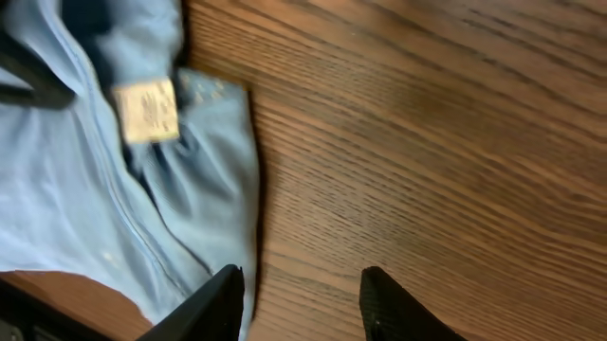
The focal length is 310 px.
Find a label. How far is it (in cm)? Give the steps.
Location: (144, 98)
Edges: (142, 82), (151, 141)
Apparent size = sqrt((151 - 142)**2 + (141 - 82)**2) = 60 px
Physical size ~ 3.1 cm
Distance = focal length * physical size / apparent size = 310 * 3.1 / 60 = 16.0 cm
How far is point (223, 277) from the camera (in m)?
0.08
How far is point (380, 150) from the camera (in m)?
0.14
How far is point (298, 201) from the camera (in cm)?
16.8
